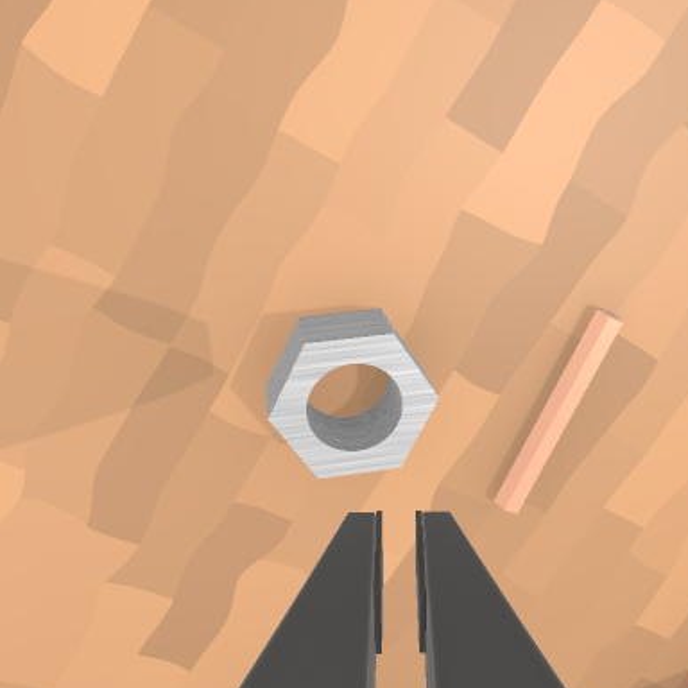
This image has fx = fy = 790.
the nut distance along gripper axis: 6.3 cm.
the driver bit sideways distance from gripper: Right by 3.9 cm.
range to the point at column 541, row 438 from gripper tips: 8.5 cm.
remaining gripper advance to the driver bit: 7.4 cm.
